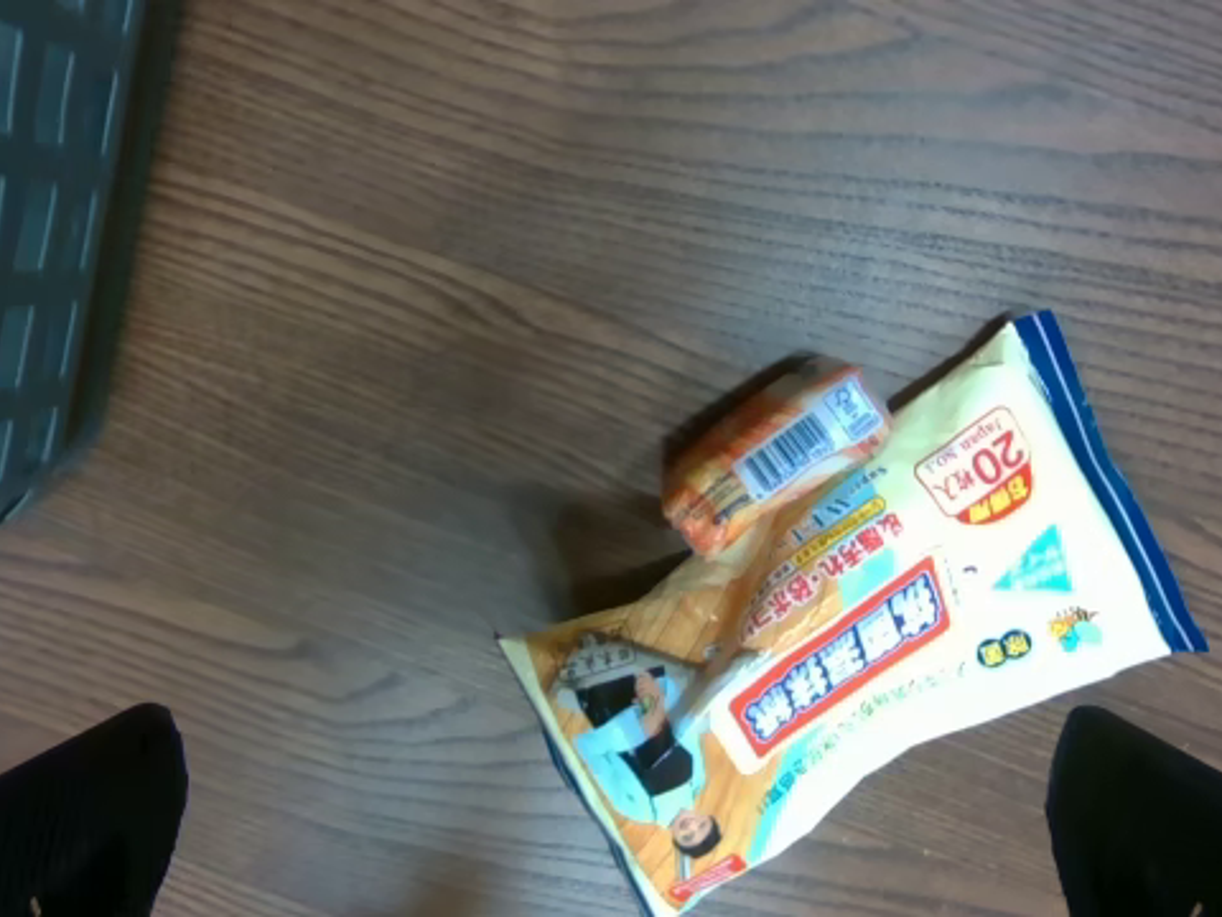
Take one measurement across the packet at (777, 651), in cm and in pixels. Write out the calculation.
Real span ≈ 21.9 cm
Edge pixels: (556, 762), (1120, 480)
Span in pixels = √((1120 − 556)² + (762 − 480)²) = 631 px
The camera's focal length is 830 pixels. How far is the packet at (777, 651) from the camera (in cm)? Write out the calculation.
Depth = focal length × real span ÷ span in pixels = 830 × 21.9 ÷ 631 = 28.8 cm
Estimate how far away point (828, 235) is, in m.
0.291
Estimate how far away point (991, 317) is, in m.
0.292
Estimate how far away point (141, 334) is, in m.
0.314
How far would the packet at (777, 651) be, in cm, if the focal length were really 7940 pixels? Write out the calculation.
Depth = focal length × real span ÷ span in pixels = 7940 × 21.9 ÷ 631 = 275.6 cm
